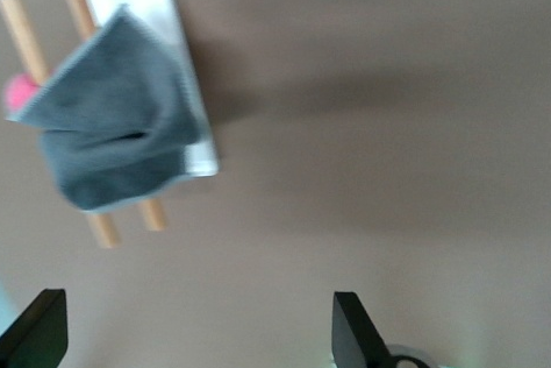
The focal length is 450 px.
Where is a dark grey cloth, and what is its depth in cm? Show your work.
Position in the image: (116, 119)
Edge pixels: (62, 66), (172, 180)
Size in the image = √((172 − 62)² + (180 − 66)²) = 158 px
Real size ≈ 13.3 cm
Depth = focal length × real size / size in the image = 450 × 13.3 / 158 = 37.9 cm
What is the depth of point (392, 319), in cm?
53.7
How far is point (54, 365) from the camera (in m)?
0.138
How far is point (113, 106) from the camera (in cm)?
35.5
